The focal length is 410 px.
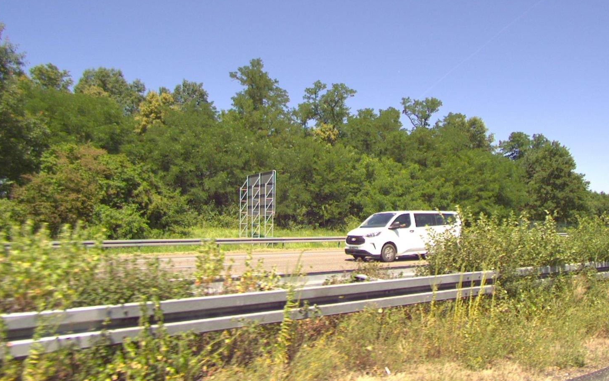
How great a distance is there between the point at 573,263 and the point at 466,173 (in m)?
40.5

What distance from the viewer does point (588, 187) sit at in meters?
59.5

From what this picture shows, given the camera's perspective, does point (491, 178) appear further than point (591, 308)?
Yes

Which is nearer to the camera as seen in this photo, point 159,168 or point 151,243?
point 151,243

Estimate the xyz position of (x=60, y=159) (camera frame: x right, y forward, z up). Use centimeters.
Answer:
(-1371, 2351, 167)

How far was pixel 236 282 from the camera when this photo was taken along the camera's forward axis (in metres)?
3.93

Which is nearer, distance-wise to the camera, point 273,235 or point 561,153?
point 273,235

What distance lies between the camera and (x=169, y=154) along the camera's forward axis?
3573 centimetres

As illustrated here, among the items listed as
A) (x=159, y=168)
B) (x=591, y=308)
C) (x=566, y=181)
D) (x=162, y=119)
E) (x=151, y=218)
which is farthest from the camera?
(x=566, y=181)

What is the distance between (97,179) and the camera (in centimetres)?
2366

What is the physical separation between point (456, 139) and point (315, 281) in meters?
69.5

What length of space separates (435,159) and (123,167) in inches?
1396

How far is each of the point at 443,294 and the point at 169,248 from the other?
20.2m

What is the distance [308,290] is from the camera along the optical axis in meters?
4.00

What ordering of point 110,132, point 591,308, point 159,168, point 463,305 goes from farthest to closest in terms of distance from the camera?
point 159,168 > point 110,132 > point 591,308 > point 463,305

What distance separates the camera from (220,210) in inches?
1411

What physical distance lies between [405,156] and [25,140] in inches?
1540

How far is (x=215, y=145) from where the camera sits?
122 feet

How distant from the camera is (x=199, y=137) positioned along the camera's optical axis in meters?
38.7

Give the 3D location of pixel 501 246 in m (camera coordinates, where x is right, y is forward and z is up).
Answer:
(2.70, 5.59, -0.74)

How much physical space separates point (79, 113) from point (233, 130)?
541 inches

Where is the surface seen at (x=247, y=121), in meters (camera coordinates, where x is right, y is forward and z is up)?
(-7.14, 52.62, 8.35)

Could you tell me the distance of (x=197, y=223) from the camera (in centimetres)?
3405
